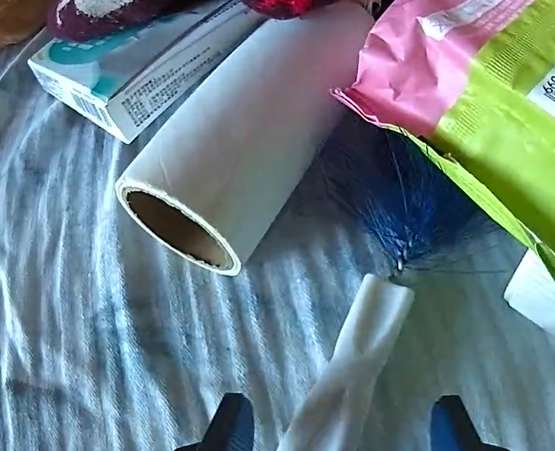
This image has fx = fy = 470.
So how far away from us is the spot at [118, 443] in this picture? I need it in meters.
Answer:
0.139 m
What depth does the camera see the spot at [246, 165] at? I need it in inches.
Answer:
5.8 in
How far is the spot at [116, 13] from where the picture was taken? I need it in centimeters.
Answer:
17.8 cm
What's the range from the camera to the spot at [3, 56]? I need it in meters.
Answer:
0.267 m
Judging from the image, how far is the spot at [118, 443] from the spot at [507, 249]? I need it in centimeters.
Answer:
15.0 cm
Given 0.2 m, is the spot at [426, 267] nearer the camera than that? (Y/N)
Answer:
Y
